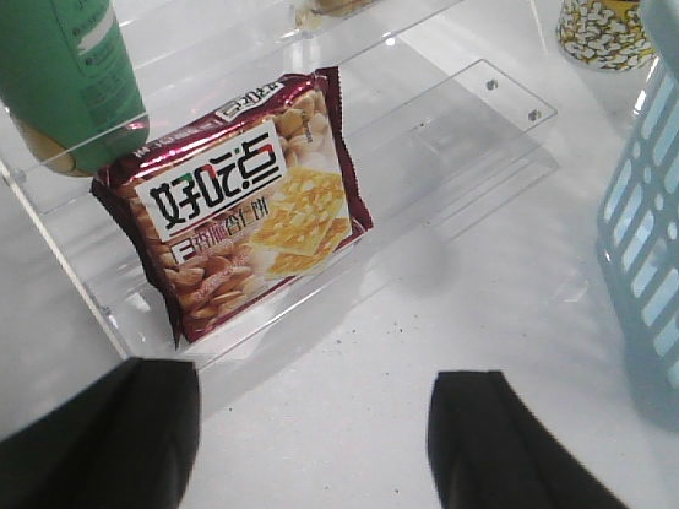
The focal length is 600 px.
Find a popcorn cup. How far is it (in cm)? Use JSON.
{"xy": [601, 33], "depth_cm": 49.1}
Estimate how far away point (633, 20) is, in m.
0.471
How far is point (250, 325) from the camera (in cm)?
38.8
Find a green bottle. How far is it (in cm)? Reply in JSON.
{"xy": [54, 58], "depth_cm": 26.7}
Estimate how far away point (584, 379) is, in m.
0.366
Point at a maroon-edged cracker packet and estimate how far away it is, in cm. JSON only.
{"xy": [237, 205], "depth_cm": 32.7}
